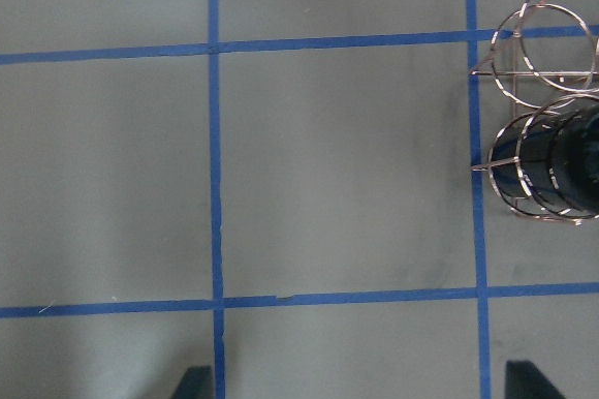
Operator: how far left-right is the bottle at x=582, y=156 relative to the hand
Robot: Right: 13.9cm.
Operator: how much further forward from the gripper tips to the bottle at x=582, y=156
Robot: 12.2cm.
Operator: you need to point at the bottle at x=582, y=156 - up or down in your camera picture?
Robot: Up.
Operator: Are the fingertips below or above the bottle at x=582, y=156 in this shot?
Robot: Below.
